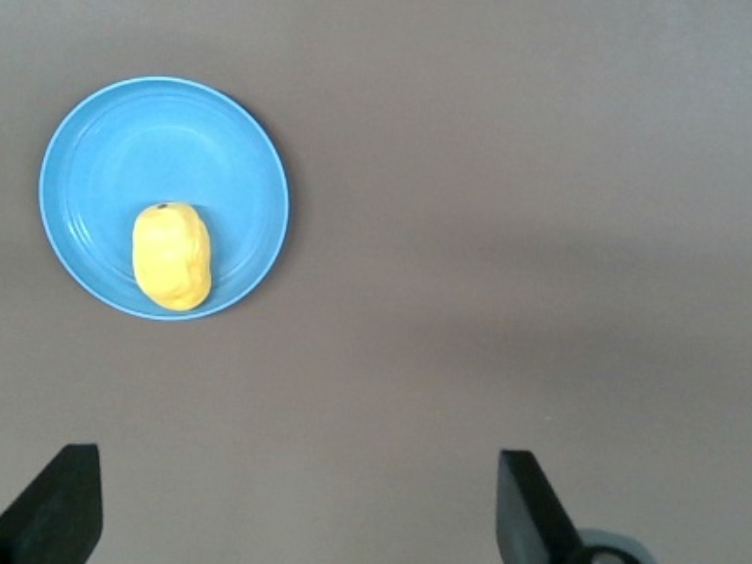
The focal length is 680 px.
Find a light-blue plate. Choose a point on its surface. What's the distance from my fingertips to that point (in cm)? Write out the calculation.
Where the fingertips would meet: at (305, 461), depth ≈ 16.4 cm
Light-blue plate: at (145, 142), depth ≈ 54.6 cm
Ahead = object depth - fingertip depth = 54.6 - 16.4 = 38.2 cm
Right of the fingertips ≈ -15.4 cm
Down from the fingertips ≈ -11.9 cm
Distance = sqrt(ahead^2 + right^2 + down^2) = sqrt(38.2^2 + (-15.4)^2 + (-11.9)^2) = 42.9 cm
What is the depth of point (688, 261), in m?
0.57
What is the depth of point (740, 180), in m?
0.56
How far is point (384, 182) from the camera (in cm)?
55.9
